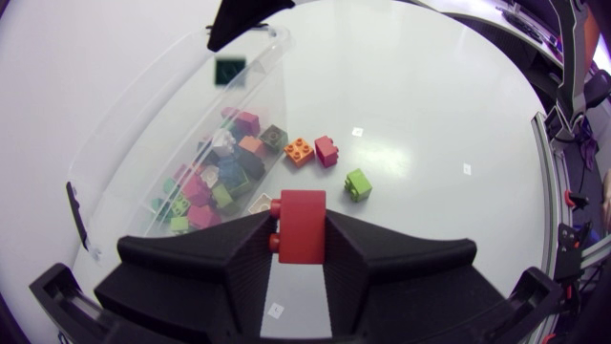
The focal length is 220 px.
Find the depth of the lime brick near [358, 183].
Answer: 253 millimeters
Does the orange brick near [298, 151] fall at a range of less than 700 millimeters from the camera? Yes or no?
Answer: Yes
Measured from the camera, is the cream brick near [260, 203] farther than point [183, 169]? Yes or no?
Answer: Yes
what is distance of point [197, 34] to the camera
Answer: 260 millimeters
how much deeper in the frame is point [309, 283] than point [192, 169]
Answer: 68 millimeters
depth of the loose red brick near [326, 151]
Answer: 285 millimeters
